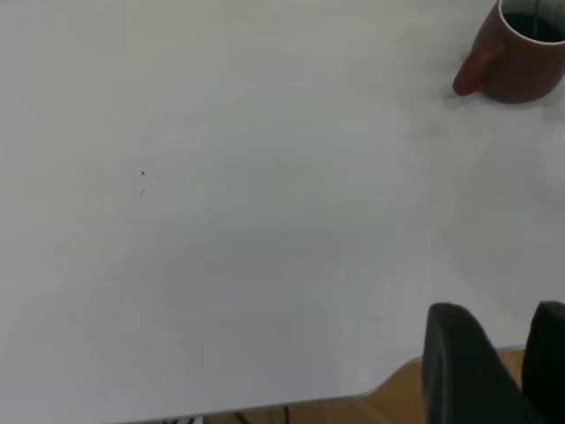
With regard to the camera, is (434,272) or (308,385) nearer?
(308,385)

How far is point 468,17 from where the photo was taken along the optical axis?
0.631m

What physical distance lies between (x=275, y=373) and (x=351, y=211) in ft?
0.551

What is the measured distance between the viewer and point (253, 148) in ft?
1.839

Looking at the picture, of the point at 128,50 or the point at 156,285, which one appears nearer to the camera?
the point at 156,285

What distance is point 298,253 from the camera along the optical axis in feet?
1.665

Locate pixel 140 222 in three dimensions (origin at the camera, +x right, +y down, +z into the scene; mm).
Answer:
(-136, 10, 527)

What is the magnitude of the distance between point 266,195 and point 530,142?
27.2cm

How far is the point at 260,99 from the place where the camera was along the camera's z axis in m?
0.588

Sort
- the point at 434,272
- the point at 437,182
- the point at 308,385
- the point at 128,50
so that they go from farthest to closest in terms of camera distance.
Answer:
the point at 128,50 > the point at 437,182 > the point at 434,272 > the point at 308,385

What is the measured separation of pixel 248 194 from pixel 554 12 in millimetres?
354

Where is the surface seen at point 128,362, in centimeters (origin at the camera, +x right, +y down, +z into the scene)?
(-13.1, 12.8, 46.8)

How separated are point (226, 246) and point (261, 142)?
0.120m

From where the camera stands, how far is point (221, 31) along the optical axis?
63.2cm

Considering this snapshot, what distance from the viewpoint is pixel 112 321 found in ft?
1.588

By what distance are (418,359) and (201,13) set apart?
17.82 inches

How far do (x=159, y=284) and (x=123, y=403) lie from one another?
104 mm

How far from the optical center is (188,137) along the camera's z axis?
569 millimetres

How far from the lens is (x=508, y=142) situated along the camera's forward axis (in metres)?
0.555

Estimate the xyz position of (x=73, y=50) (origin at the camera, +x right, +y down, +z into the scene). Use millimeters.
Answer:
(-235, -182, 625)

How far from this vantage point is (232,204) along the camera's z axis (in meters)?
0.532

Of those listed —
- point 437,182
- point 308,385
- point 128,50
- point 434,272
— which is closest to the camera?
point 308,385

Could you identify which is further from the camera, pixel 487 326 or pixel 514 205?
pixel 514 205
